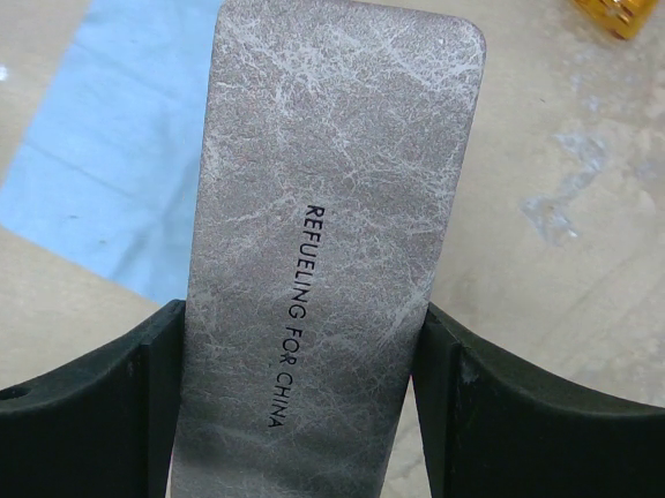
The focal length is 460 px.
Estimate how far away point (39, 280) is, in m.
0.214
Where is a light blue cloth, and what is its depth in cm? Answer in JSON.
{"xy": [99, 189], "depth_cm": 20.9}
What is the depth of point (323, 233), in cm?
12.0
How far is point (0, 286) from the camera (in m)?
0.213
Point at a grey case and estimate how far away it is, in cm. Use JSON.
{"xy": [343, 99], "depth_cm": 11.0}
